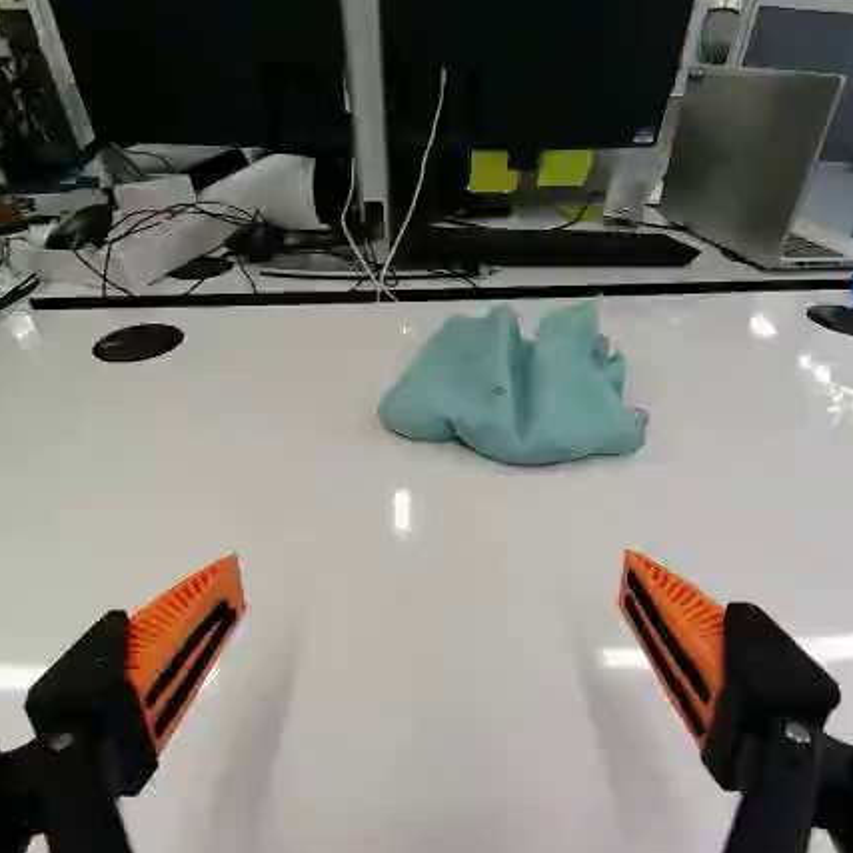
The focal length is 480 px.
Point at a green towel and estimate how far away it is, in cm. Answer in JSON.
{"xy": [516, 386], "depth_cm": 40.3}
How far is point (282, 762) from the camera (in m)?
0.20
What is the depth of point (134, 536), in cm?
29.3
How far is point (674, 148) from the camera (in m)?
0.82
